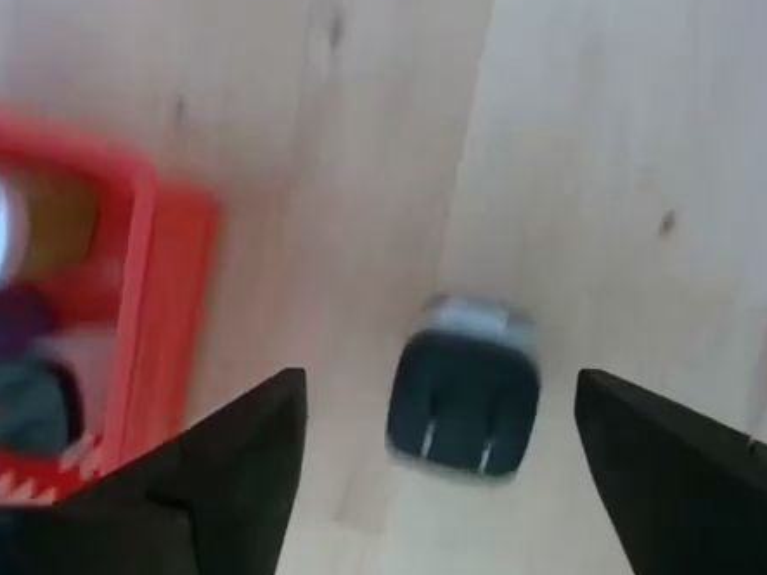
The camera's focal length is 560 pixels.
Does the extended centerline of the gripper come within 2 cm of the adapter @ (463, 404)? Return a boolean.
True
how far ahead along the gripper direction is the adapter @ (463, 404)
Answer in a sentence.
The approach depth from the fingertips to the adapter @ (463, 404) is about 0.7 cm.
